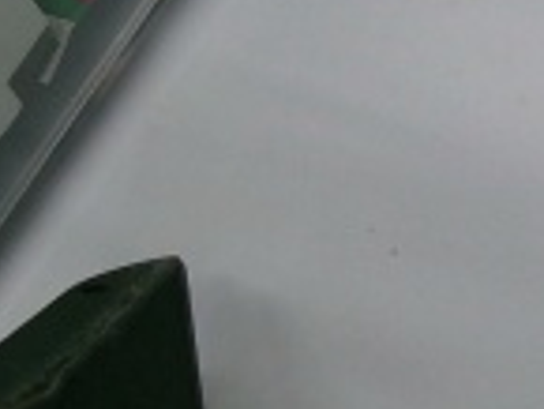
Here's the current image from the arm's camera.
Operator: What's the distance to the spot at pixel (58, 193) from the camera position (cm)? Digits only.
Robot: 12.7
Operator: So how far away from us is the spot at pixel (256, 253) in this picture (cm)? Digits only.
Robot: 11.5
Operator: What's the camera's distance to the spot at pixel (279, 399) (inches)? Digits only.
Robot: 4.1
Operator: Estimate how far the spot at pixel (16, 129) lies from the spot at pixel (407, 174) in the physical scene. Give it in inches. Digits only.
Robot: 2.0
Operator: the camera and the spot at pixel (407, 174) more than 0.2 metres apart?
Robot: No
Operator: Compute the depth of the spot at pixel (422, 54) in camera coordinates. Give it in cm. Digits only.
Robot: 12.7
